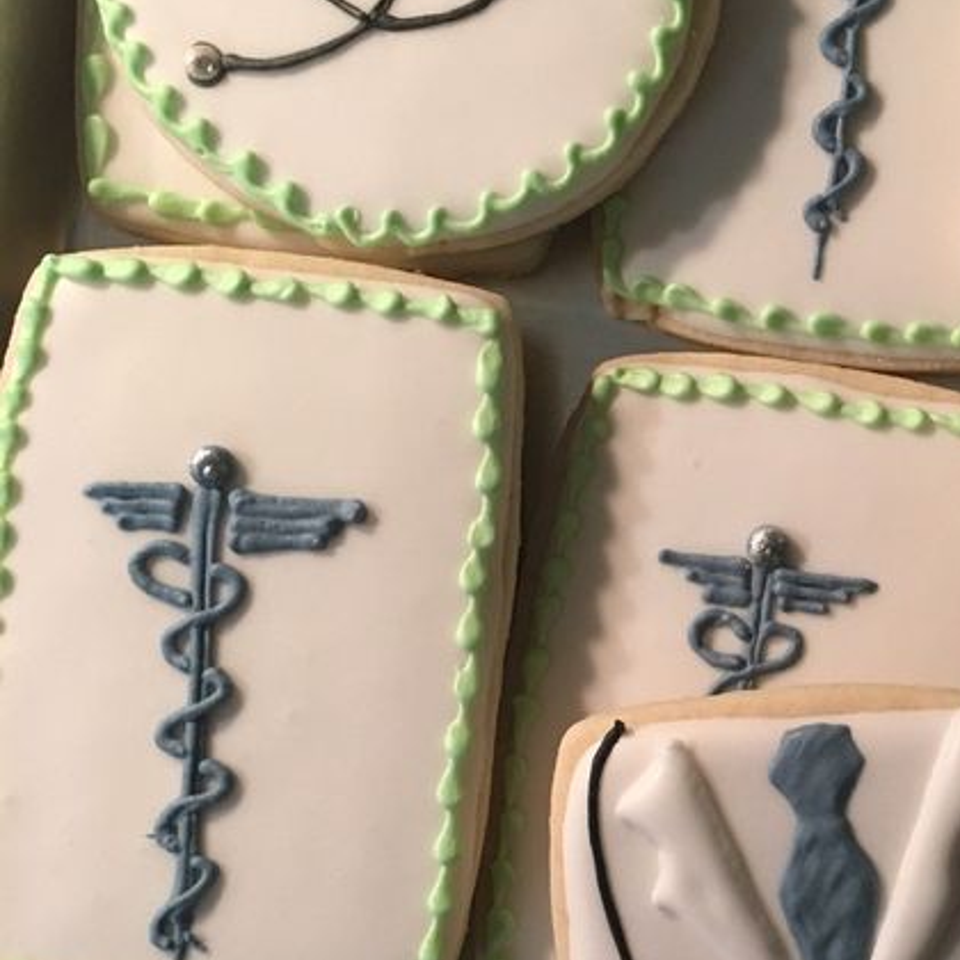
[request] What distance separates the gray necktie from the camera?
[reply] 35.7 centimeters.
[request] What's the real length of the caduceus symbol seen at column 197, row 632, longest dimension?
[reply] 6.7 centimeters.
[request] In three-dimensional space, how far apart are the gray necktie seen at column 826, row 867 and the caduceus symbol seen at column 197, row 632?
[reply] 8.8 centimeters.
